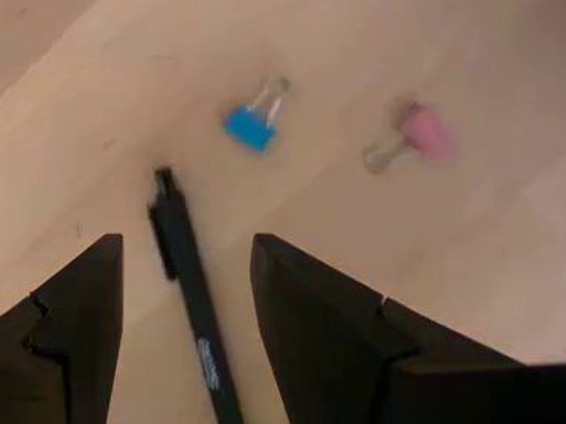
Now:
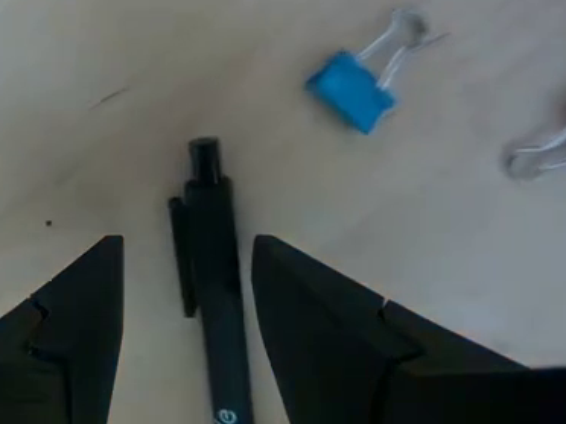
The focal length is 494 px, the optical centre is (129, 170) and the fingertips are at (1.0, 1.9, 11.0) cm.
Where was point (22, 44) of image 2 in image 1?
[52, 121]
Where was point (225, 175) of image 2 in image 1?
[179, 189]
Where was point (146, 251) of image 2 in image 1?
[137, 240]
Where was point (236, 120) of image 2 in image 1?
[182, 154]
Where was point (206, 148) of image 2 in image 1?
[164, 174]
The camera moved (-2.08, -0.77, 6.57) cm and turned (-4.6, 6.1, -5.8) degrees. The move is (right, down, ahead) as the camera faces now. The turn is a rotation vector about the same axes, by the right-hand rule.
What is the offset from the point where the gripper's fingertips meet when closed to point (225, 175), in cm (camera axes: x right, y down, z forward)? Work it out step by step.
In image 1: (179, 189)
Lens distortion: small
Corrected for the turn = (179, 189) rotated by (4.6, -6.1, 5.8) degrees = (126, 152)
Disparity in x = 126 - 225 = -99 px
Pixels from centre = 126 - 129 = -3 px
Depth = (focal length * move right - pixels from centre * move ahead) / disparity = (494 * (-2.08) - (-3) * 6.57) / (-99) = (-1027.52 - (-19.71)) / (-99) = -1007.81 / (-99) = 10.2 cm
Right of the camera = (x - centre x) * depth / focal length = (225 - 129) * 10.2 / 494 = 2.0 cm
Down from the camera = (y - centre y) * depth / focal length = (175 - 170) * 10.2 / 494 = 0.1 cm
From the fingertips = (right, down, depth) - fingertips = (2.0, 0.1, 10.2) - (1.0, 1.9, 11.0) = (1.0, -1.8, -0.8) cm
Would the fingertips close on that exact spot? no
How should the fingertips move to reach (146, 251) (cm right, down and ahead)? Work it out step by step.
In image 1: (137, 240)
Lens distortion: small
Corrected for the turn = (137, 240) rotated by (4.6, -6.1, 5.8) degrees = (79, 198)
Disparity in x = 79 - 146 = -67 px
Pixels from centre = 79 - 129 = -50 px
Depth = (focal length * move right - pixels from centre * move ahead) / disparity = (494 * (-2.08) - (-50) * 6.57) / (-67) = (-1027.52 - (-328.5)) / (-67) = -699.02 / (-67) = 10.4 cm
Right of the camera = (x - centre x) * depth / focal length = (146 - 129) * 10.4 / 494 = 0.4 cm
Down from the camera = (y - centre y) * depth / focal length = (251 - 170) * 10.4 / 494 = 1.7 cm
From the fingertips = (right, down, depth) - fingertips = (0.4, 1.7, 10.4) - (1.0, 1.9, 11.0) = (-0.6, -0.2, -0.6) cm
Would the fingertips close on that exact spot? yes
